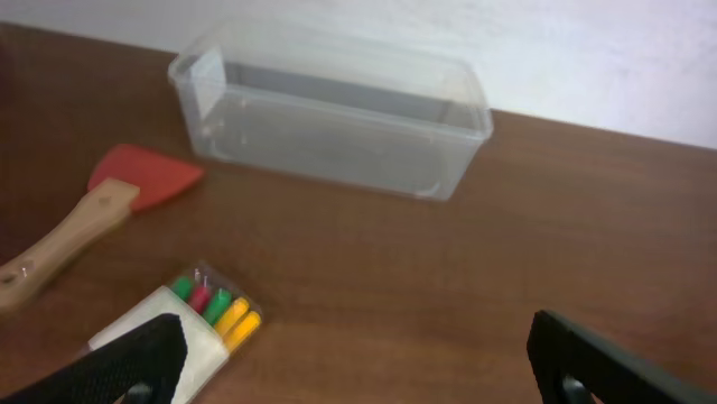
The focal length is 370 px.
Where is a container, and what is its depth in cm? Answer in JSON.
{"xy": [332, 107], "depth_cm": 33.7}
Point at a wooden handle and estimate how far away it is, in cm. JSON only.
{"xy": [101, 211], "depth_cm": 31.1}
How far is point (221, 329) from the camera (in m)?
0.251
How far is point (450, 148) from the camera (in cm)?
35.0
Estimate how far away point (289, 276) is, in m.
0.313
